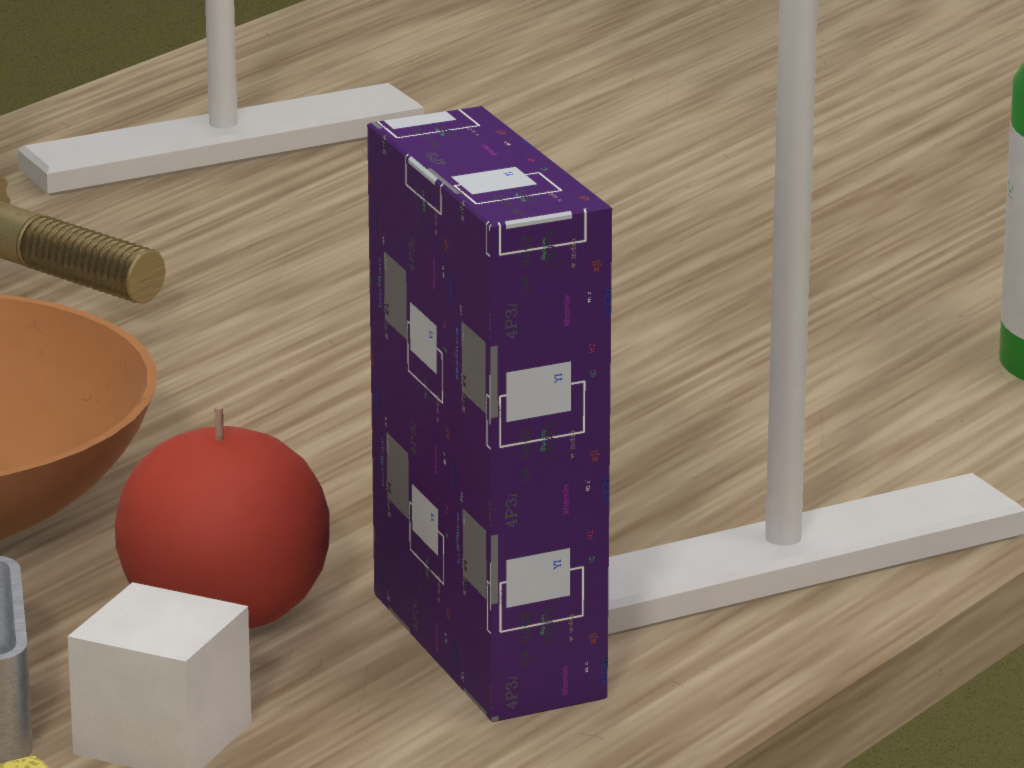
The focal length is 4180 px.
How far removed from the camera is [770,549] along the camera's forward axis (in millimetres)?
1281

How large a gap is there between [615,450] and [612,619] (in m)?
0.137

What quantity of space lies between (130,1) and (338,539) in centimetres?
295.3

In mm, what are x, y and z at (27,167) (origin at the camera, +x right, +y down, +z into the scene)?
(-186, -83, 1604)

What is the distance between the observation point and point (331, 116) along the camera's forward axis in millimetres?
1639

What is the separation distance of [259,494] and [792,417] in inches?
6.52

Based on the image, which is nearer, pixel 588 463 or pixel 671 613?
pixel 588 463

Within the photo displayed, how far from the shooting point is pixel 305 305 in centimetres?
149.2

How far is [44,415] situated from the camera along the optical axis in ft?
4.488

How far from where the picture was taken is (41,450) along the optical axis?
1.359 metres

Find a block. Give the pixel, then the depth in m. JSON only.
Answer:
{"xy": [159, 679], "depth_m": 1.163}

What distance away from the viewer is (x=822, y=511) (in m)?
1.306

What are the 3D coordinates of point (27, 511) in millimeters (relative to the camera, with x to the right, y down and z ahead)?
(-148, 39, 1277)

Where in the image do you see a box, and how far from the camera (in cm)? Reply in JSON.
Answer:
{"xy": [491, 408], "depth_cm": 116.3}

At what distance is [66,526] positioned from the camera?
4.343 ft

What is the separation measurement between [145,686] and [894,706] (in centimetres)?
23.4

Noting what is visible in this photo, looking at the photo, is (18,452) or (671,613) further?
(18,452)

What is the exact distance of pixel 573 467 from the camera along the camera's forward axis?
1.181 metres

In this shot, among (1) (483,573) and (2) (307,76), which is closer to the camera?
(1) (483,573)
